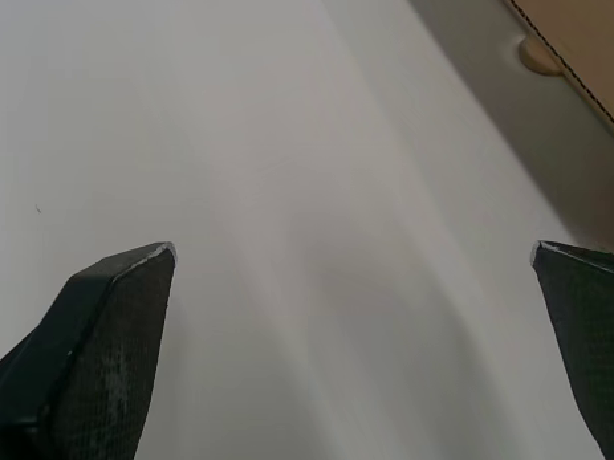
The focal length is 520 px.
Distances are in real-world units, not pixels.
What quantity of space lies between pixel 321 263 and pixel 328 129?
49mm

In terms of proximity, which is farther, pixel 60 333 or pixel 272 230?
pixel 272 230

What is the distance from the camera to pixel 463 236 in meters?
0.153

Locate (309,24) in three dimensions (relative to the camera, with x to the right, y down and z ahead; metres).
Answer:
(0.001, -0.079, 0.196)

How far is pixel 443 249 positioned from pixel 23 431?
4.72 inches

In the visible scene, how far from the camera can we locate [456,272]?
0.148 m

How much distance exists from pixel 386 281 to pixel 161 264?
0.073 m

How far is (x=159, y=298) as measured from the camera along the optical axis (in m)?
0.091

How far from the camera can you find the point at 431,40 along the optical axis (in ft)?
0.623

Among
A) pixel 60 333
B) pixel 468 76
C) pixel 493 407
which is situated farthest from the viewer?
pixel 468 76

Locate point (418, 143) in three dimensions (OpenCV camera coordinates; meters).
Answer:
(0.037, -0.028, 0.169)

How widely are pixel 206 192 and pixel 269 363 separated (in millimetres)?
57

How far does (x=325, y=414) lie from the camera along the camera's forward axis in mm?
131

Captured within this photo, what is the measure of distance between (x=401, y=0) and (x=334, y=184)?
9.0 centimetres

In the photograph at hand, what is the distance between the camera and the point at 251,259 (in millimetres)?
150

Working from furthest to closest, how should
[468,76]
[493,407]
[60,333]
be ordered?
[468,76]
[493,407]
[60,333]

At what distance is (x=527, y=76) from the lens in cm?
17.6

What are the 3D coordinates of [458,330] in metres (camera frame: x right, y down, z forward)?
(0.041, 0.027, 0.140)

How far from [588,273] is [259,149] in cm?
11.1

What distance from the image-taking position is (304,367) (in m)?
0.136

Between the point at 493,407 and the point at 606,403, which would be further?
the point at 493,407

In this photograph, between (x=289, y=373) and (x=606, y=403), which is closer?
(x=606, y=403)

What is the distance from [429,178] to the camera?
0.163m
